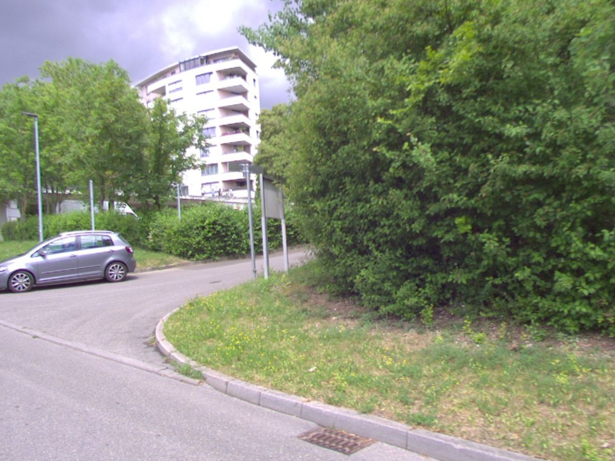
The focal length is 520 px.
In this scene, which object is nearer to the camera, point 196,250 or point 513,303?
point 513,303

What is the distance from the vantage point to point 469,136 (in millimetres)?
5537

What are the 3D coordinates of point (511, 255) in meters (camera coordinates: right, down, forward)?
(2.14, 0.26, 5.56)

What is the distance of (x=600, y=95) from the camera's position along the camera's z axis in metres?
4.81

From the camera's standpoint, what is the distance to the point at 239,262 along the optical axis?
21615mm

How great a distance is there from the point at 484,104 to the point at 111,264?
13.0 meters

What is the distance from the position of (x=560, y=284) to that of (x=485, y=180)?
134 cm

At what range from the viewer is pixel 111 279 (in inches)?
615

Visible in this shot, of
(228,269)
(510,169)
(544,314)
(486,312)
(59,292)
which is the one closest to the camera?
(510,169)

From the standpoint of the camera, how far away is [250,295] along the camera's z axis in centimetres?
968

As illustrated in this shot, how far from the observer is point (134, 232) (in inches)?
884

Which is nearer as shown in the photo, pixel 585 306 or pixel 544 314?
pixel 585 306

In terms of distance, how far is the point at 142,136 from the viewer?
20.3 metres

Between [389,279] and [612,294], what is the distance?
2535 millimetres

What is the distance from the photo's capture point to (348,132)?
267 inches

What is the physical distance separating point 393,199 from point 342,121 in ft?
4.04

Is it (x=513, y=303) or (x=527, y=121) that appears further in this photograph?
(x=513, y=303)

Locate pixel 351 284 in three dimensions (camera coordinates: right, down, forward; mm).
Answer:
(641, 765, 7680)

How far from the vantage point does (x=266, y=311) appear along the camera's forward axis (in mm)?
8226

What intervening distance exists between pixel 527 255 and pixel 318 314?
2958mm

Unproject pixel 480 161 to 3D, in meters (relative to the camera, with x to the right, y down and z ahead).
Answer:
(1.81, -0.70, 5.52)

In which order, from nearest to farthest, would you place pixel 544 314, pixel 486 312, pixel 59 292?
1. pixel 544 314
2. pixel 486 312
3. pixel 59 292

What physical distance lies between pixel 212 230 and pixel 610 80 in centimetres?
1781
